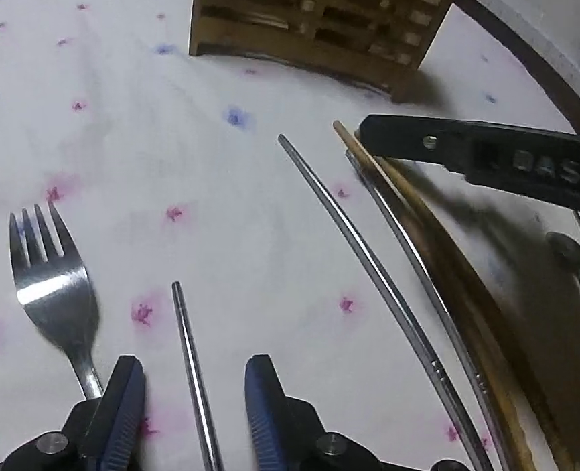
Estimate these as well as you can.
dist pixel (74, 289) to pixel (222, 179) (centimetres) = 7.9
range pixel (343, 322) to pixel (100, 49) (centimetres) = 19.5
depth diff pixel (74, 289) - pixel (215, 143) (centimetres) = -6.7
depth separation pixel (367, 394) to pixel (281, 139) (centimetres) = 5.9
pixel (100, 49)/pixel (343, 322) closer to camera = pixel (343, 322)
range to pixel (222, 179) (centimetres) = 17.2
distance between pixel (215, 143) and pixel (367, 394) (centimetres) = 12.4
